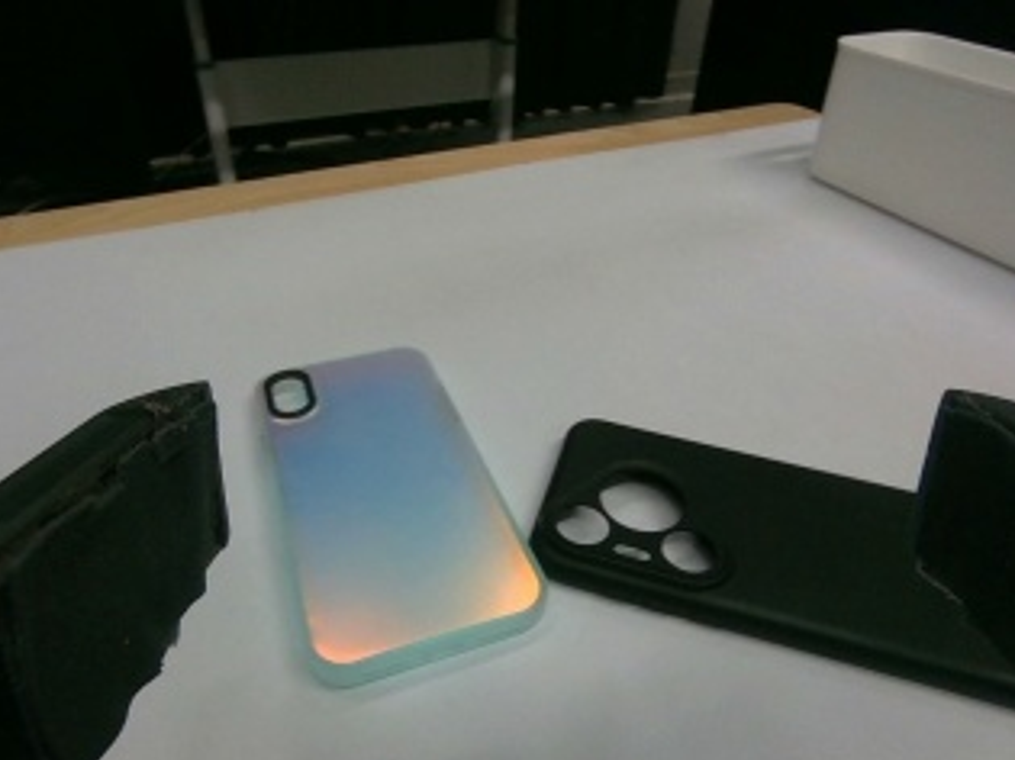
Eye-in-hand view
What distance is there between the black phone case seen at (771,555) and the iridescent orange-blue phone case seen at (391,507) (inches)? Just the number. 5.0
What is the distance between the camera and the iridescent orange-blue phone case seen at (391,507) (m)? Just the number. 0.239
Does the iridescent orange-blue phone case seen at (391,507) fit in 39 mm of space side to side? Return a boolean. False
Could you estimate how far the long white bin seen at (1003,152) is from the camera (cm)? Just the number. 39.8
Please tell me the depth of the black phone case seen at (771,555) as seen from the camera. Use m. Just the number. 0.225
